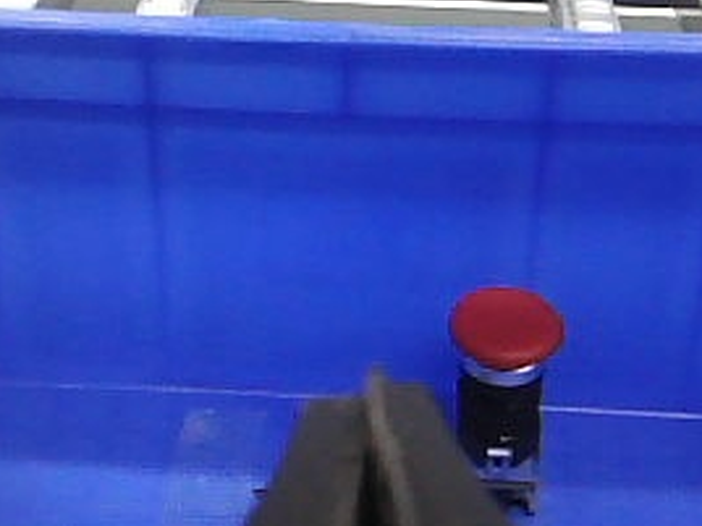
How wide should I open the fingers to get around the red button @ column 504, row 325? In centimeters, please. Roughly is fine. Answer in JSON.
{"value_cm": 4}
